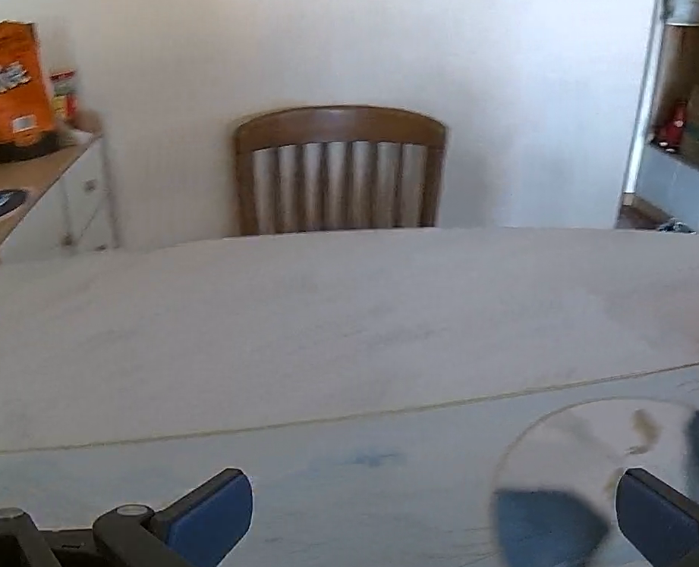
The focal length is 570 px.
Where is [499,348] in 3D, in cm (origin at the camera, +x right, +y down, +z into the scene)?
(12.3, 5.3, 45.5)

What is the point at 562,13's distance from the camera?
1181mm

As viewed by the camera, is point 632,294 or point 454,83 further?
point 454,83

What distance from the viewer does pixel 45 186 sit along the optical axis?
2.602 feet

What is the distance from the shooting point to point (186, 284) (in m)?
0.547

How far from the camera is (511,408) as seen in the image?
38.6 cm

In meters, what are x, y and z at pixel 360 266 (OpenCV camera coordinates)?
(0.011, -0.017, 0.581)

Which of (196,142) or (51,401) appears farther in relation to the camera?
(196,142)

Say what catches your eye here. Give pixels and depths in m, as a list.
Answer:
- wooden chair [339,171]: 1.270 m
- patterned mat [593,440]: 0.354 m
- pale table [328,319]: 0.492 m

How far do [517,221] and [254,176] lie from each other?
68.2cm

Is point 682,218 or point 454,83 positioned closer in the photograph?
point 454,83

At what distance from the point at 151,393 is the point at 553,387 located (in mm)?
305

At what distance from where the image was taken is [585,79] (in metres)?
1.269

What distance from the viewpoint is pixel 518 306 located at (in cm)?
51.5

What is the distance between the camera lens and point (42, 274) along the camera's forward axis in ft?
1.878

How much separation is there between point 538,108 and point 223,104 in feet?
2.423

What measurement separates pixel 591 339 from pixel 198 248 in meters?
0.420

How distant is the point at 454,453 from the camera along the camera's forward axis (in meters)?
0.348
